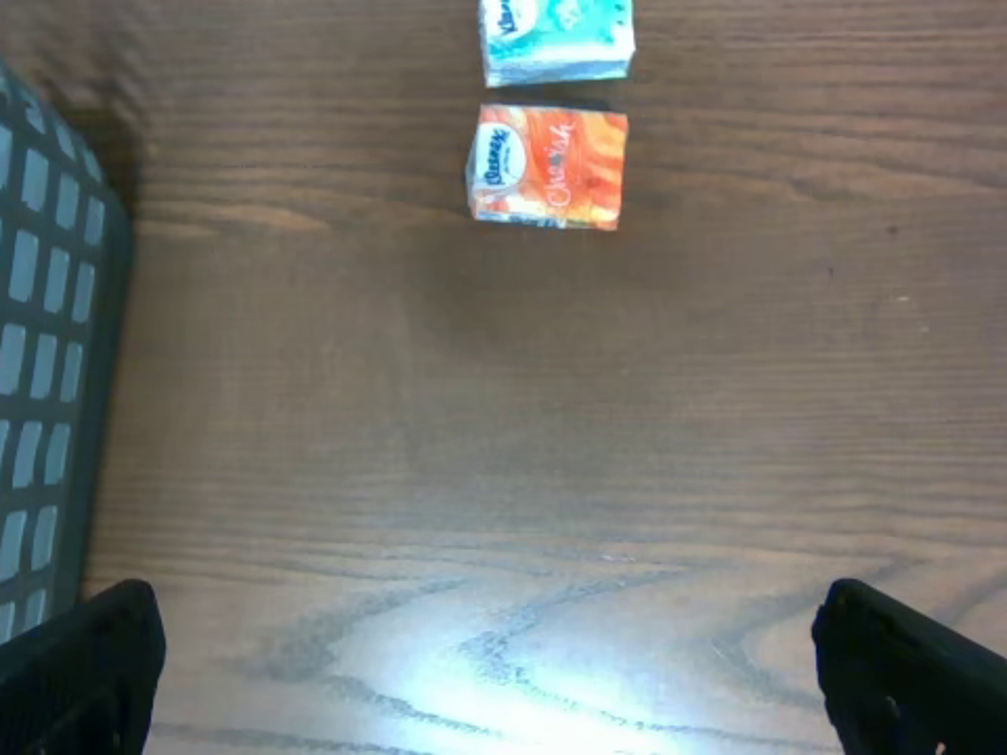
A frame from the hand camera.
[INFO] the orange pack at pixel 548,149 grasp width: 0.072 m
[INFO] range to the small teal-green packet at pixel 552,40: 0.333 m
[INFO] the orange pack at pixel 548,149 distance from lens: 0.328 m
